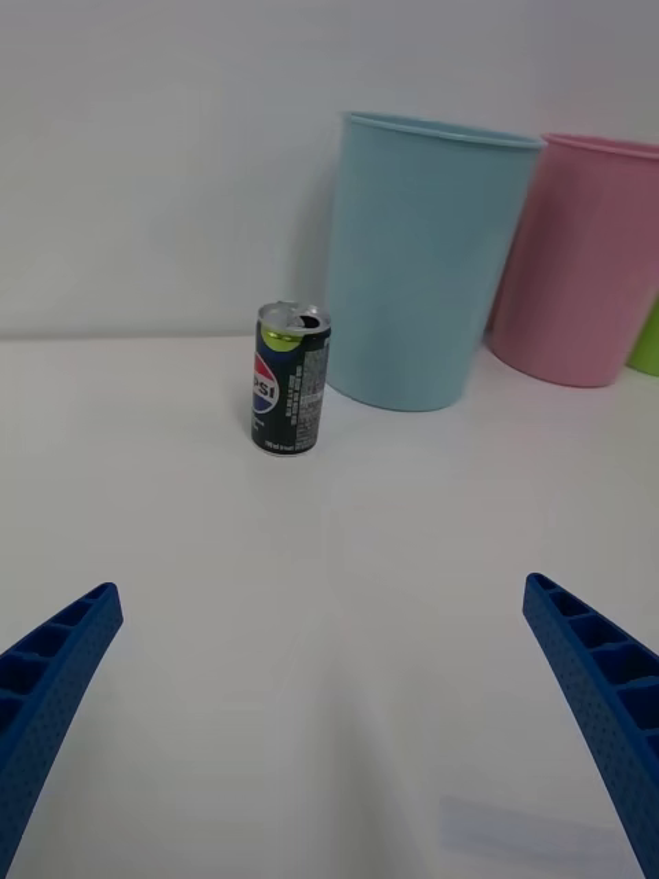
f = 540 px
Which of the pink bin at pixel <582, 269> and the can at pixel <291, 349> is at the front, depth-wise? the can
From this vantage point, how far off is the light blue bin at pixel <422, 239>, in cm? 40.1 cm
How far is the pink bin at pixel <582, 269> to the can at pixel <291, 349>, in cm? 32.4 cm
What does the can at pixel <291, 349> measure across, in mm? 50 mm
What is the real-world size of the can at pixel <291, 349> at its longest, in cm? 11.1 cm
